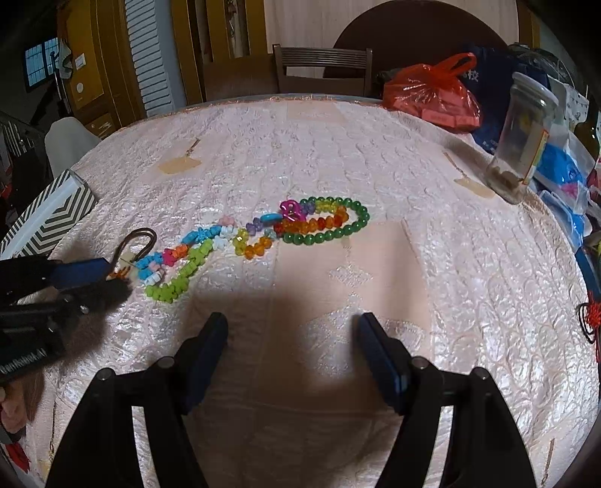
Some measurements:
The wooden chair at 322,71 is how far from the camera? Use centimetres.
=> Its depth is about 79.0 cm.
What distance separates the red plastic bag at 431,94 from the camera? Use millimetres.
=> Its depth is about 308 mm.
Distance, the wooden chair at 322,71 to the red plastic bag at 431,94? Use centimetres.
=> About 72.3 cm.
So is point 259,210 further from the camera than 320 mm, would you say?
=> no
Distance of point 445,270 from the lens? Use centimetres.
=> 13.8 cm.
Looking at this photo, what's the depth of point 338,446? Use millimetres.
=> Looks like 79 mm.
